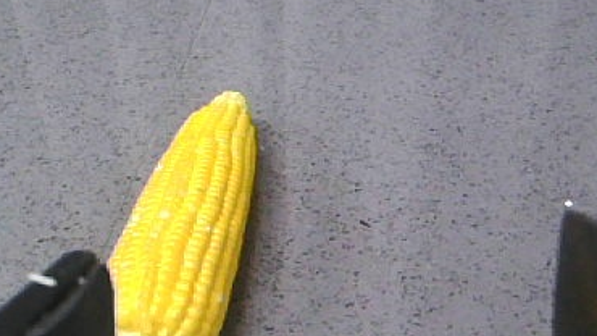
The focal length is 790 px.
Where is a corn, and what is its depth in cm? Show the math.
Location: (173, 264)
Edge pixels: (126, 224), (239, 252)
Span in the image = √((239 − 126)² + (252 − 224)²) = 116 px
Real span ≈ 4.9 cm
Depth = focal length × real span ÷ span in the image = 790 × 4.9 ÷ 116 = 33.4 cm
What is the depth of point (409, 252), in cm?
38.1
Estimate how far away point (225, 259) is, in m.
0.333
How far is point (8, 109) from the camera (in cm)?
47.6
